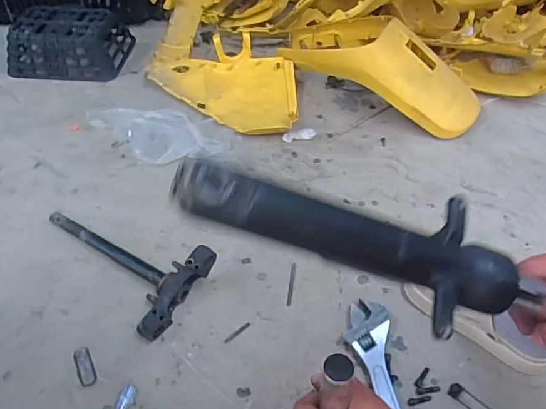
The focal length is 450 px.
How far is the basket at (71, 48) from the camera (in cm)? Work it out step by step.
Endpoints: (6, 37), (135, 43)
Real span ≈ 38.4 cm
Span in the image = sqrt((135 - 6)^2 + (43 - 37)^2) = 129 px
Distance from the camera = focal length * real span / span in the image = 450 * 38.4 / 129 = 134.0 cm
